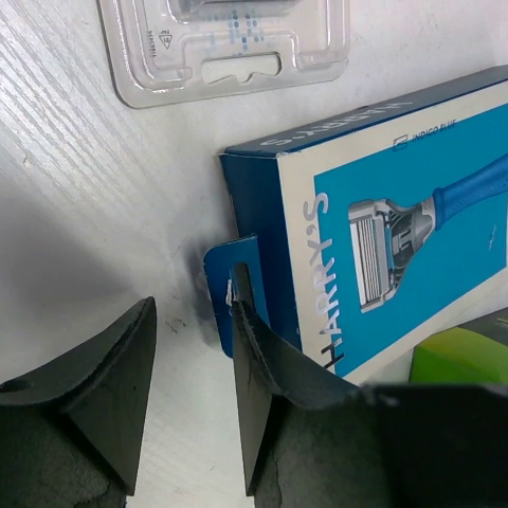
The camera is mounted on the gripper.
As far as I can tell, the box at (386,214) is one hundred sixty-six millimetres from the camera.
The sideways correction needed to align the end effector with the box at (386,214) is seventy-six millimetres to the right.
